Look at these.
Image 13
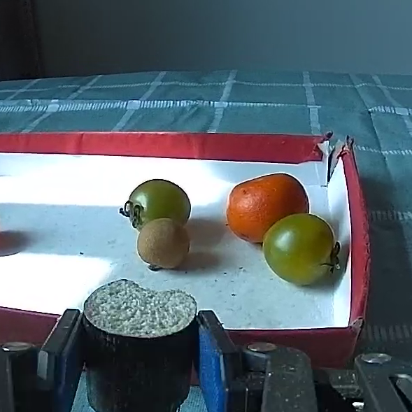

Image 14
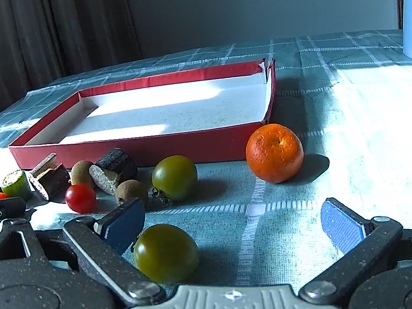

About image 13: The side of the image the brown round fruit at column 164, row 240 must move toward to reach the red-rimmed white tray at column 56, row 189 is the left.
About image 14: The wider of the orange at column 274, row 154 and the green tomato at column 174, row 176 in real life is the orange.
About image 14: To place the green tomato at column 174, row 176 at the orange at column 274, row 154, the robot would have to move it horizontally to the right in the image.
